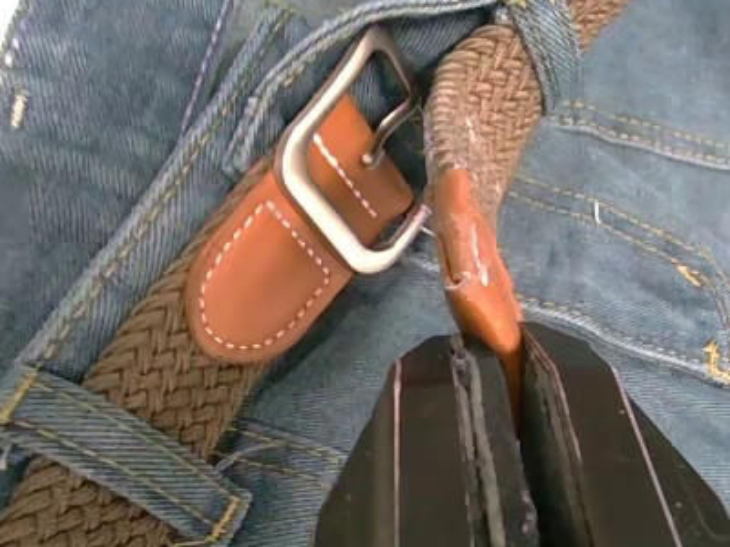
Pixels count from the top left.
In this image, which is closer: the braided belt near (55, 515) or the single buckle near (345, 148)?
braided belt

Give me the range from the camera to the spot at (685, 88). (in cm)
23.3

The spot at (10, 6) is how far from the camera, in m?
0.173

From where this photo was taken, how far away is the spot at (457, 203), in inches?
3.6

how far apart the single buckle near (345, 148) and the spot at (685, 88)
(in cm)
15.0

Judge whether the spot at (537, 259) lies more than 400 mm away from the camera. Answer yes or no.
no

